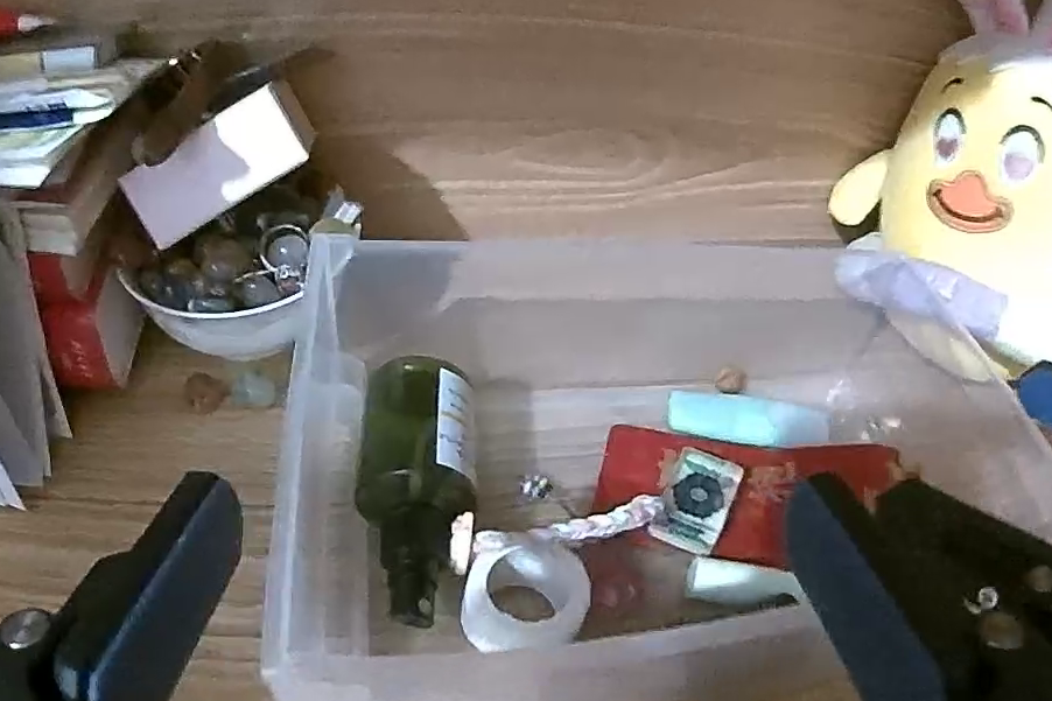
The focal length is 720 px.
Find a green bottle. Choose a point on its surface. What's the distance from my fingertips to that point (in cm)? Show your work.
Where the fingertips would meet: pixel (511, 468), depth: about 13.1 cm
Green bottle: pixel (420, 432), depth: about 22.5 cm
Ahead = object depth - fingertip depth = 22.5 - 13.1 = 9.4 cm
Right of the fingertips: about -2.9 cm
Down from the fingertips: about 1.3 cm
Total distance = sqrt(ahead^2 + right^2 + down^2) = sqrt(9.4^2 + (-2.9)^2 + 1.3^2) = 9.9 cm
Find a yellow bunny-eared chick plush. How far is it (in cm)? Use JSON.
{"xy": [1010, 179], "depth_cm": 27.3}
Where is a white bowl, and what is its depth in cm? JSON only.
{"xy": [245, 331], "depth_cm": 26.5}
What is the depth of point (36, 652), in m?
0.061
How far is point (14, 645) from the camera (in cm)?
6.1
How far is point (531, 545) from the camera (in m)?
0.216
